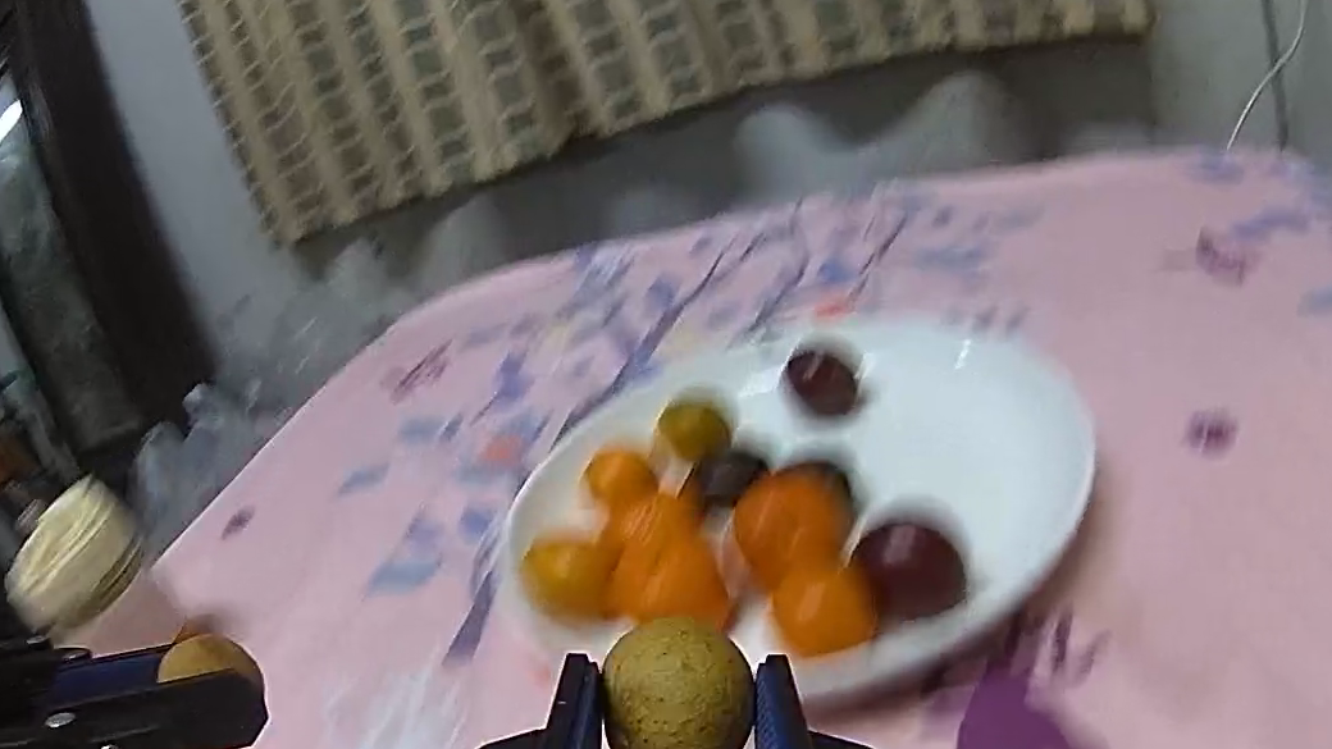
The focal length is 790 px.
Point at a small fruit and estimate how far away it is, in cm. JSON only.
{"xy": [826, 611], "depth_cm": 24.0}
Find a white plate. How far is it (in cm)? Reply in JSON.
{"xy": [976, 432], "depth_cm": 33.9}
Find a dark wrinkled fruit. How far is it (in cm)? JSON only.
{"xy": [912, 565], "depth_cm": 24.5}
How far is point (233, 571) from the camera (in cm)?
46.1
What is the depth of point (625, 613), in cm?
28.5
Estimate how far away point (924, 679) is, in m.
0.249
